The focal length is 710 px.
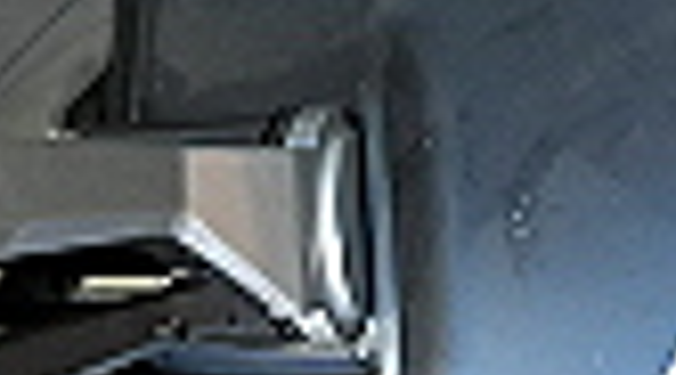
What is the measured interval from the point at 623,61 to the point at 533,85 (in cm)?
4.9

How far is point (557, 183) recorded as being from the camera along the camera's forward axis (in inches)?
15.33

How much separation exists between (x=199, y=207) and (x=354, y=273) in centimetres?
11.8

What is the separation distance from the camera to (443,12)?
0.417 meters

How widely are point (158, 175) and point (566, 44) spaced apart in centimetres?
25.2

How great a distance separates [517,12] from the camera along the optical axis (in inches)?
15.88

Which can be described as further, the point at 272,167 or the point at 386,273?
the point at 386,273

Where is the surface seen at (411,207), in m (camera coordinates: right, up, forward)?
(0.042, -0.011, 0.412)

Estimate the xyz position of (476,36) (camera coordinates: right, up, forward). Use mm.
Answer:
(81, 88, 410)

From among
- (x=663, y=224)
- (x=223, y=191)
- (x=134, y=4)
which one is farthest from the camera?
(x=134, y=4)

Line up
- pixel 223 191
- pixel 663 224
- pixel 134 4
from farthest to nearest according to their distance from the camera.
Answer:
1. pixel 134 4
2. pixel 663 224
3. pixel 223 191

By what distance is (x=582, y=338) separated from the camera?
374 mm

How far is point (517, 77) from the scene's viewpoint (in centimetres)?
40.1

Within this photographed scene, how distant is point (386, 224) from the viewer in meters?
0.404

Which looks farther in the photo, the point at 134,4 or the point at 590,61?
the point at 134,4

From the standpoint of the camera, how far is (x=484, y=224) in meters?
0.398

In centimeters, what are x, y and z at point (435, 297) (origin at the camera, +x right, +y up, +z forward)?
(5.4, -6.0, 40.1)

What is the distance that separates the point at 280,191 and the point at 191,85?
20.3 cm

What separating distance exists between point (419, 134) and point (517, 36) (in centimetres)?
7.9

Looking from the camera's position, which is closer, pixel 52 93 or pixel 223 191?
pixel 223 191

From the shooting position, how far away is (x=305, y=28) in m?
0.471

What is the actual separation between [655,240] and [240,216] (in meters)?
0.218

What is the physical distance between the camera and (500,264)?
1.286 ft
